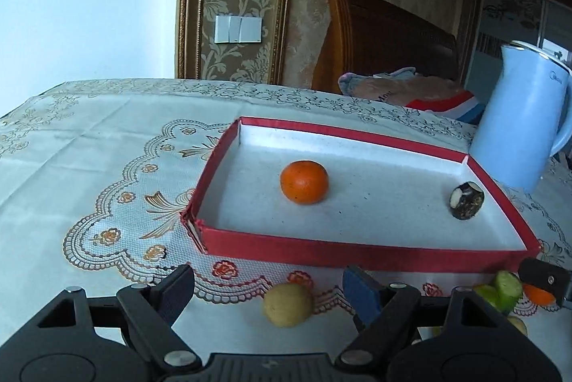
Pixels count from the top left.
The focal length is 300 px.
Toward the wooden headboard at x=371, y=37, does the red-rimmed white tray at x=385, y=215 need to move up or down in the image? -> up
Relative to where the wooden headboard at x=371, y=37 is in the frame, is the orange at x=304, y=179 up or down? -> down
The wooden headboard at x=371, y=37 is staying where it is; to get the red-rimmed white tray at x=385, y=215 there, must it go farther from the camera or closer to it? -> farther
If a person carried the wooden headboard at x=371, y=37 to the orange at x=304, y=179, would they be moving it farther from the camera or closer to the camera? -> closer
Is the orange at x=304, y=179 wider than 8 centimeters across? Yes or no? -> no
